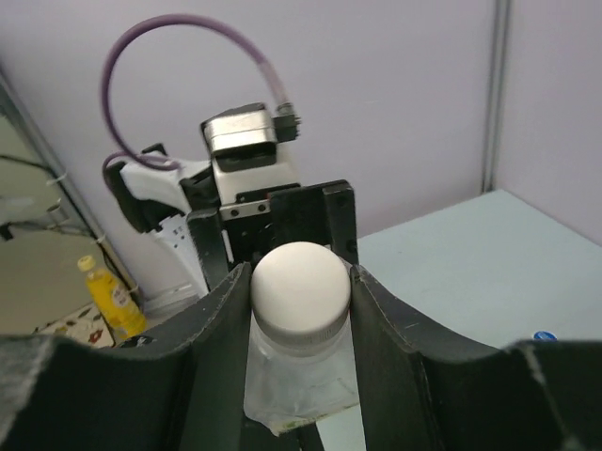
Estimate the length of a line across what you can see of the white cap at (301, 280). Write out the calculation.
Actual size: about 3.9 cm
Endpoints: (301, 241), (301, 348)
Apparent size = 348 - 241 = 107 px
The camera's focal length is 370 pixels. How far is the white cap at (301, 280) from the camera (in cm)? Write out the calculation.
Depth = focal length * actual size / apparent size = 370 * 3.9 / 107 = 13.5 cm
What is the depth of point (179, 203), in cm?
43.2
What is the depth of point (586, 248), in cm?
79.1
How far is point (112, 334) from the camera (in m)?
0.844
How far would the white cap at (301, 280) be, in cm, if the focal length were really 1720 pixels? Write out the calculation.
Depth = focal length * actual size / apparent size = 1720 * 3.9 / 107 = 62.7 cm
